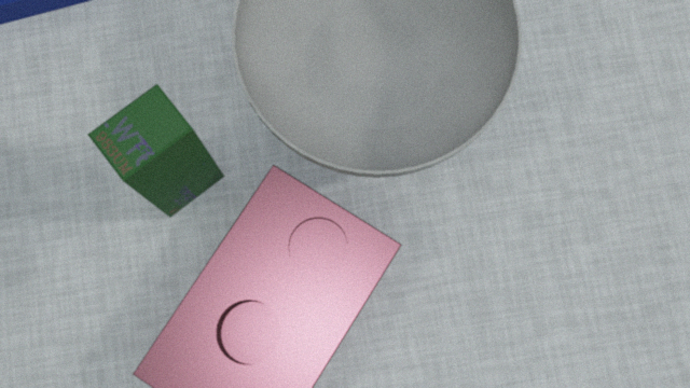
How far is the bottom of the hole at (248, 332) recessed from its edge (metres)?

0.013

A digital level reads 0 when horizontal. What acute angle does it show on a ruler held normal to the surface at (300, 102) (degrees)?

63

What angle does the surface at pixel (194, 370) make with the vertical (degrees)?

90

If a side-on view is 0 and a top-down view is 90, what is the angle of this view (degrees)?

79

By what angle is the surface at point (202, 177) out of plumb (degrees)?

0

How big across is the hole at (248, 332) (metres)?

0.024

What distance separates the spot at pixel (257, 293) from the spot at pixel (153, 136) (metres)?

0.075

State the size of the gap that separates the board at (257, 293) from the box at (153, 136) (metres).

0.017

